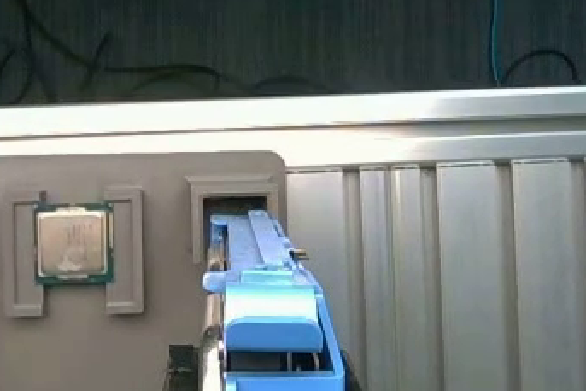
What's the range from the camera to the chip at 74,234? Approximately 31 centimeters.
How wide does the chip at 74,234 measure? roughly 3 centimeters
